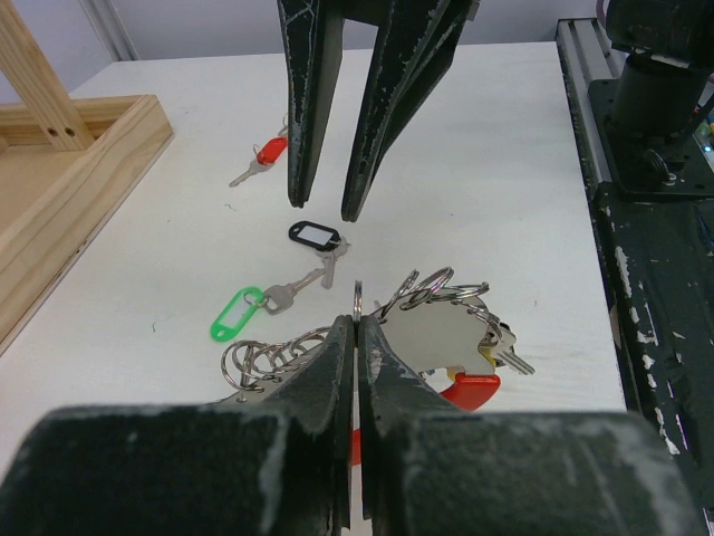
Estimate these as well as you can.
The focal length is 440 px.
If the gripper were to line up with the green-tagged key at (x=237, y=314), would it shift left or right?
Left, I think.
In this wrist-cam shot, is the black-tagged key at (x=311, y=235) on the left or the right side of the fingers?
left
If the end effector travels 30 centimeters straight along where it's pointed, does it stop short of the black-tagged key at (x=311, y=235)? (yes/no)
no
How far forward must the end effector still travel before its fingertips draw level with the green-tagged key at (x=237, y=314)?
9.2 centimeters ahead.
